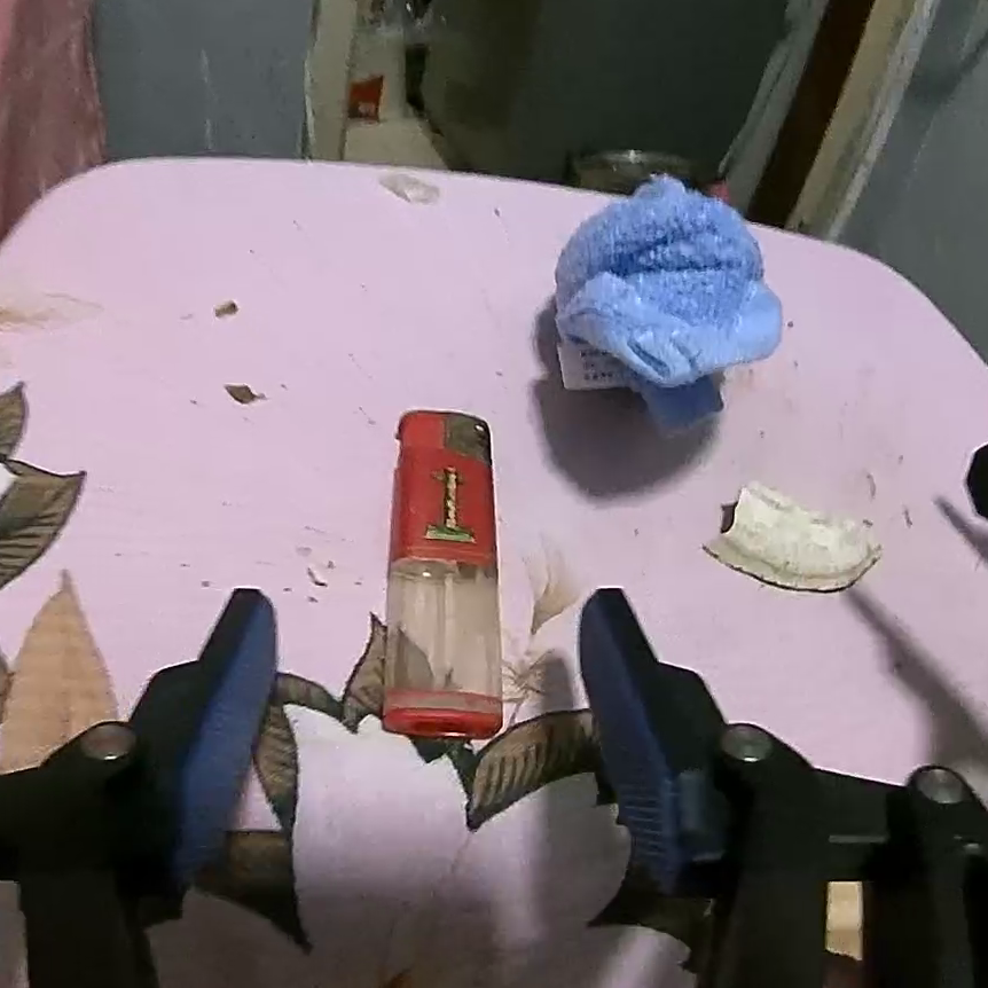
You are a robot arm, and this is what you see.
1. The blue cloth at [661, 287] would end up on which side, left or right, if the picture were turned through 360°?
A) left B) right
B)
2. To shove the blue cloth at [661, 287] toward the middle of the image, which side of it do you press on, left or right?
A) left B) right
B)
